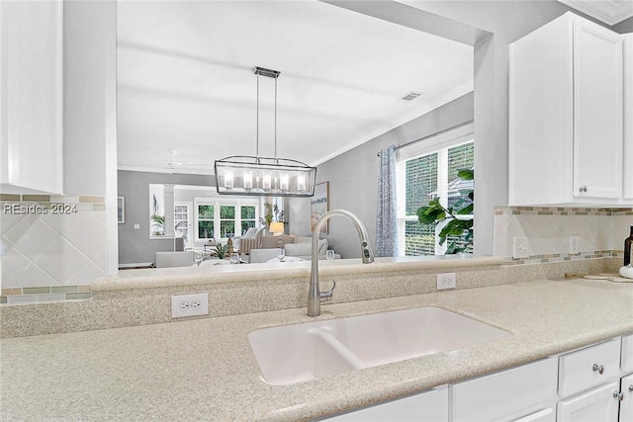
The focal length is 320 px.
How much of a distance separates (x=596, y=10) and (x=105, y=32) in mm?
2708

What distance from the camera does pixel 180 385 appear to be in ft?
2.27

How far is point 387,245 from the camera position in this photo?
417 centimetres

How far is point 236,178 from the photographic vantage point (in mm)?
3336

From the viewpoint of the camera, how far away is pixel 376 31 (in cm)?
219

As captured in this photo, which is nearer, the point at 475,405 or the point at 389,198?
the point at 475,405

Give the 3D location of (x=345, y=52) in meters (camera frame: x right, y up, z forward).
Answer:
(0.23, 1.23, 2.46)

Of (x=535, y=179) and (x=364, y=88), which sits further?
(x=364, y=88)

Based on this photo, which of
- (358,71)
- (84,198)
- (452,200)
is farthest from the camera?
(452,200)

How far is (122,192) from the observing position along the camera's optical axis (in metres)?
7.38

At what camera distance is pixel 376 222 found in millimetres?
4676

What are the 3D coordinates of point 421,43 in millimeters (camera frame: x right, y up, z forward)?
(778, 1234, 2342)

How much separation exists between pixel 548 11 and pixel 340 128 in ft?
9.52

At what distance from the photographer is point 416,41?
2307 mm

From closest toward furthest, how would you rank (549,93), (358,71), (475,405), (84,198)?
(475,405), (84,198), (549,93), (358,71)

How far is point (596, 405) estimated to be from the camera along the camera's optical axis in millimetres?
1063

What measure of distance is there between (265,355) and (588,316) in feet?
3.88

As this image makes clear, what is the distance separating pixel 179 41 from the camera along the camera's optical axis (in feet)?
7.46

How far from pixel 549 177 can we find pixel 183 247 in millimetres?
7181

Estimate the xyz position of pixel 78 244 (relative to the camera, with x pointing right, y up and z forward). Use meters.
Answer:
(-0.77, -0.11, 1.02)

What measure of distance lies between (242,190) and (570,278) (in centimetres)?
288

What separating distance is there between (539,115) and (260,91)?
244 centimetres

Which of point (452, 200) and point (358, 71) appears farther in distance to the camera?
point (452, 200)
